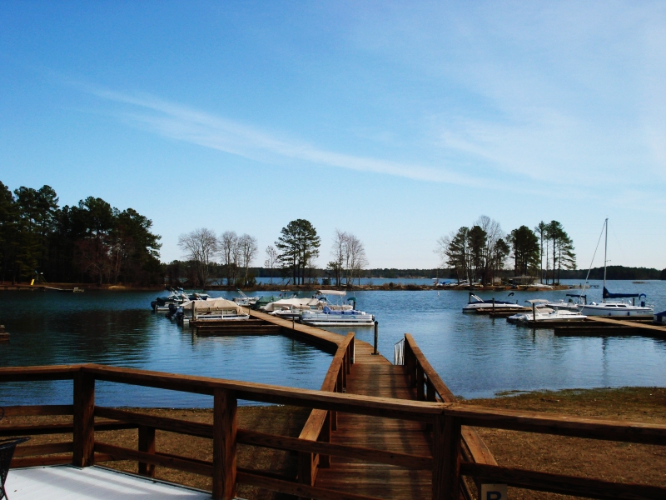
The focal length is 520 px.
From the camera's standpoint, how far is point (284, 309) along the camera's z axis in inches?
1774

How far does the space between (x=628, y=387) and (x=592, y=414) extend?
20.8ft

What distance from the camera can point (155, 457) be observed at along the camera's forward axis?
4.03 meters

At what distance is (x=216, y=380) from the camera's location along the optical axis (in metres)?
3.66

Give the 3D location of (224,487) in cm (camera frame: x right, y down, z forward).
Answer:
(-77, 167, 363)

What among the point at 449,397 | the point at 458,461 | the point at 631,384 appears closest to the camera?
the point at 458,461

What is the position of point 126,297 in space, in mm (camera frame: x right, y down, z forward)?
(-26865, 6216, 67000)

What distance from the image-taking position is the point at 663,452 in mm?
8898

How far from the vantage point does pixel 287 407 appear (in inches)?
538

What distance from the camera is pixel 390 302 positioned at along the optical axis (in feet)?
229

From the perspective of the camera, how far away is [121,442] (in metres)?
9.83

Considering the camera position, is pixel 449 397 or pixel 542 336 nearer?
pixel 449 397

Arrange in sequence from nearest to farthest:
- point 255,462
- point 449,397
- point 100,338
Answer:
1. point 449,397
2. point 255,462
3. point 100,338

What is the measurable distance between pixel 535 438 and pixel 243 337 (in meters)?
23.6

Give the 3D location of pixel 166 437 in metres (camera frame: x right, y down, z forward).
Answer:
(-3.30, 3.71, 10.24)

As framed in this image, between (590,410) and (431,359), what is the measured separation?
1068 centimetres

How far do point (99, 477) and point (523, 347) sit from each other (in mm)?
27616

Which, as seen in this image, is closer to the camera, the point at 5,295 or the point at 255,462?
the point at 255,462

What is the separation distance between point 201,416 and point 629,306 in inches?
1789

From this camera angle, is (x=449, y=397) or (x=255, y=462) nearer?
(x=449, y=397)

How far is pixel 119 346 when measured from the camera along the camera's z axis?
2652 centimetres

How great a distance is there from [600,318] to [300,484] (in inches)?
1732

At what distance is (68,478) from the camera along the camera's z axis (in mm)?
4078
